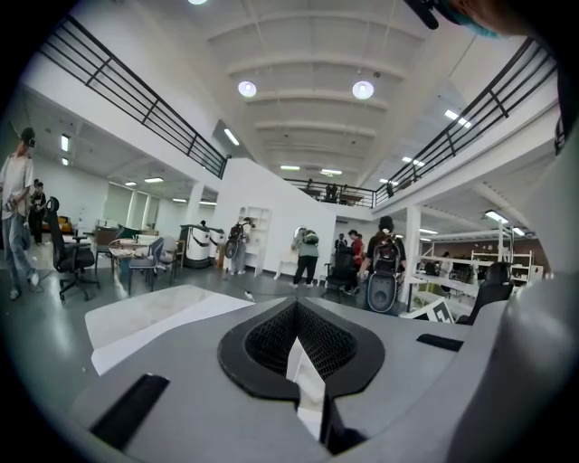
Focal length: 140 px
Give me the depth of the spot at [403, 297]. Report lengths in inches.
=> It's about 103.3 in away.
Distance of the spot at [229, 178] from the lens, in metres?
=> Close to 4.359 m.
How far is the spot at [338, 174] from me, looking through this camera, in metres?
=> It's about 8.277 m away.
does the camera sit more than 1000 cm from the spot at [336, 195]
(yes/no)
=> No.
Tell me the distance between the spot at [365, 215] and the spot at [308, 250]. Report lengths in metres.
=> I get 3.280 m.
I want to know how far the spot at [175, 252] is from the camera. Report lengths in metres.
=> 2.139 m from the camera.
